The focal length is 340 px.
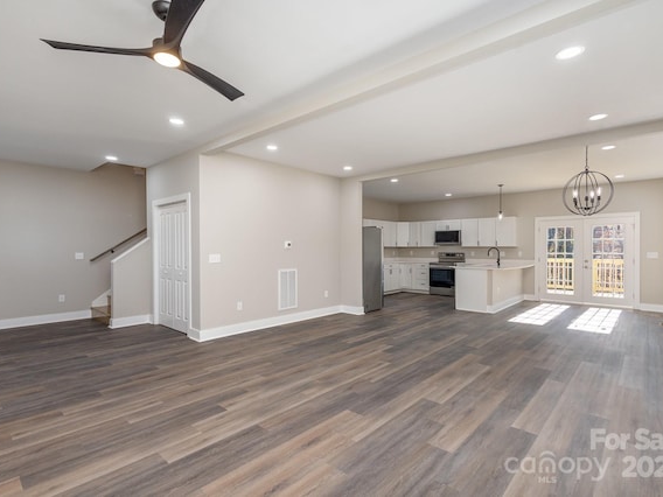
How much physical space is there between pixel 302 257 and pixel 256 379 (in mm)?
3079

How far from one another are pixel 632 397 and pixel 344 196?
523cm

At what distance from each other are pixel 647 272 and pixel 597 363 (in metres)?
4.81

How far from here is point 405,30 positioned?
2302 mm

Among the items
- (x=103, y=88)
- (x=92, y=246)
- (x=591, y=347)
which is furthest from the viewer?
(x=92, y=246)

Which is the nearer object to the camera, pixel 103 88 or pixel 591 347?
pixel 103 88

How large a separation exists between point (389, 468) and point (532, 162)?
538cm

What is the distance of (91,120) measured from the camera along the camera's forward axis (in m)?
3.95

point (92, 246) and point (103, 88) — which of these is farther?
point (92, 246)

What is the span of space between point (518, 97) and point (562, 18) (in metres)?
1.32

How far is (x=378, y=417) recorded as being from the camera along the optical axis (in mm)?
2645

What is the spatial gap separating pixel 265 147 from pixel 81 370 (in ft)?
11.4

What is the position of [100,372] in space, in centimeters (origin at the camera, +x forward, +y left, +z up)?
(368, 245, -132)

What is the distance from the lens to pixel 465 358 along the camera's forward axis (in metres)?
3.99

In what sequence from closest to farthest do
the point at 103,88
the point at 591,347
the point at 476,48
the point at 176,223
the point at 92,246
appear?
the point at 476,48, the point at 103,88, the point at 591,347, the point at 176,223, the point at 92,246

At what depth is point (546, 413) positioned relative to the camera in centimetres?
268

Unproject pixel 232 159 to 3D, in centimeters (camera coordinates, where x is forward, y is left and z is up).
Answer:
(527, 151, 137)

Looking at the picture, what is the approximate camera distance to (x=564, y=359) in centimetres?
392

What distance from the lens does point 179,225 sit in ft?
18.1

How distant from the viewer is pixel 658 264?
6.84 metres

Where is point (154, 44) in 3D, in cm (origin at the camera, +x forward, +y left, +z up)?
(211, 108, 125)

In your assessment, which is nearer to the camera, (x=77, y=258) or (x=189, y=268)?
(x=189, y=268)

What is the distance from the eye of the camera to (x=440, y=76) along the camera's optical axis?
9.30 ft
